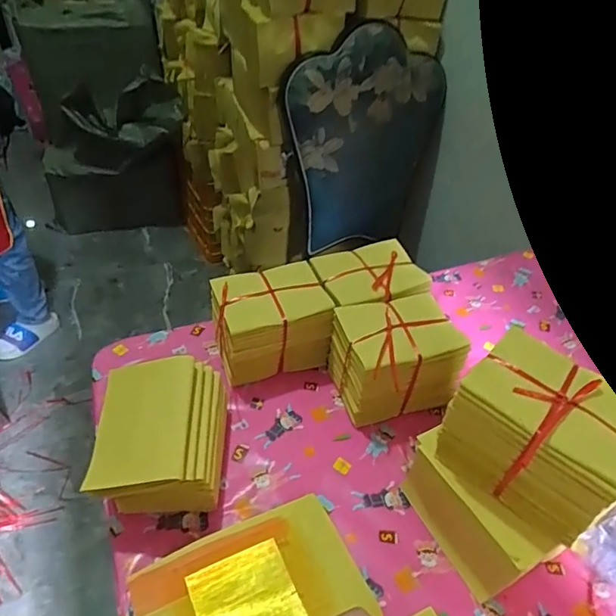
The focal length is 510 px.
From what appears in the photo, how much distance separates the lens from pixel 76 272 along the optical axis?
7.076 ft

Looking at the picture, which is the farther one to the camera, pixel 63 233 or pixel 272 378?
pixel 63 233

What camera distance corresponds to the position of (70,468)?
4.712 ft

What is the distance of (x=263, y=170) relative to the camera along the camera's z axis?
1.37 metres

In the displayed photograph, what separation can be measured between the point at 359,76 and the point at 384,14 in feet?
0.55

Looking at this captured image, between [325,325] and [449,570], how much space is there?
349 millimetres

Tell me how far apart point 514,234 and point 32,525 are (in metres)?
1.99

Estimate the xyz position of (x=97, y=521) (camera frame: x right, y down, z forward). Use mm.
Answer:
(-564, 573, 1360)

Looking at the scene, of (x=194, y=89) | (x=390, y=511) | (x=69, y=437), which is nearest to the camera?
(x=390, y=511)

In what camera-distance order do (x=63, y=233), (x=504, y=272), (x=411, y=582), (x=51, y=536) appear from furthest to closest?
(x=63, y=233), (x=51, y=536), (x=504, y=272), (x=411, y=582)

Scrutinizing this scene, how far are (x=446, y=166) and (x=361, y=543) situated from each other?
5.361ft

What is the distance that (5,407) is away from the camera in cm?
160.6

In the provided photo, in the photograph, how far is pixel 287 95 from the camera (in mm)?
1210

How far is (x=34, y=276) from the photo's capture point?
5.483ft

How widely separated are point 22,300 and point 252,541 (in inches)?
55.64

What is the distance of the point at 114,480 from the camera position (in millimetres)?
547

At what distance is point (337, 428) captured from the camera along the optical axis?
73.1 cm

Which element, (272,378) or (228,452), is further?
(272,378)

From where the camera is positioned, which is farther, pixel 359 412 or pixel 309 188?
pixel 309 188

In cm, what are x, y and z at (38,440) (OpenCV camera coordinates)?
(-78.8, 38.8, 148.3)

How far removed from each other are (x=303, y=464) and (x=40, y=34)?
85.58 inches

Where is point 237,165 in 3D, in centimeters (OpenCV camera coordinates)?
(-21.4, -43.2, 153.9)

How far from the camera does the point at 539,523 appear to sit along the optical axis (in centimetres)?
50.9
